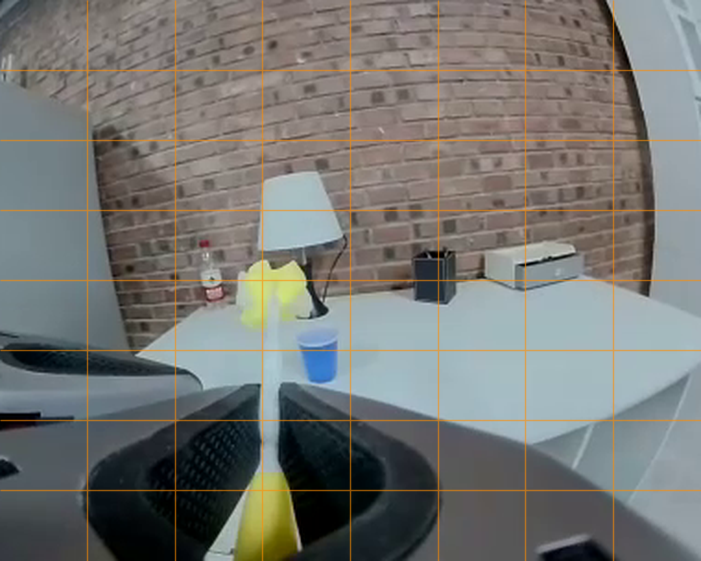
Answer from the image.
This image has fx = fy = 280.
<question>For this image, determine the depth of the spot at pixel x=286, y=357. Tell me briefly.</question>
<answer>The camera is 20.9 inches from the spot at pixel x=286, y=357.</answer>
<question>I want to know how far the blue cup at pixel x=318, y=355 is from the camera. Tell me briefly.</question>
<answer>It's roughly 16.8 inches from the lens.</answer>
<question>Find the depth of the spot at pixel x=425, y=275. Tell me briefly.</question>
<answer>Close to 28.9 inches.</answer>
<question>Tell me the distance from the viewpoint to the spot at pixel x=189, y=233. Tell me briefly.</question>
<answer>31.4 inches or so.</answer>
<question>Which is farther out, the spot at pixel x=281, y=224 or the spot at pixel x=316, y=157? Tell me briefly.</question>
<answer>The spot at pixel x=316, y=157, I'd say.</answer>
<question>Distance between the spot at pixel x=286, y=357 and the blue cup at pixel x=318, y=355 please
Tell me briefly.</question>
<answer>That's roughly 5.1 inches.</answer>
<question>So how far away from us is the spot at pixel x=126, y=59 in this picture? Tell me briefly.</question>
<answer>The camera is 23.7 inches from the spot at pixel x=126, y=59.</answer>
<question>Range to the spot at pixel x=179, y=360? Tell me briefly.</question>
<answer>It's 20.1 inches away.</answer>
